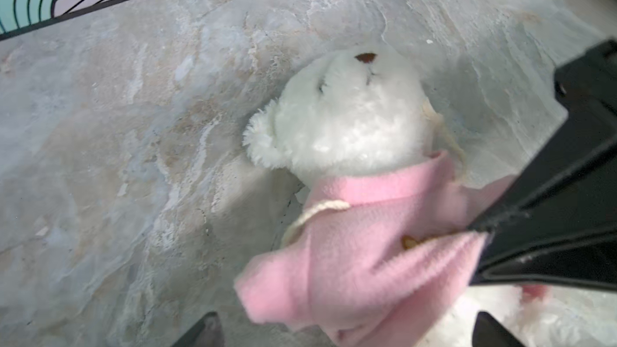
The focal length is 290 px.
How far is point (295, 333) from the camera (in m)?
0.201
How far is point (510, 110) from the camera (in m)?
0.330
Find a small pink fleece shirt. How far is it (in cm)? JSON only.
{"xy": [346, 282], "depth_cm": 11.7}
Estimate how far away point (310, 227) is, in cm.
13.7
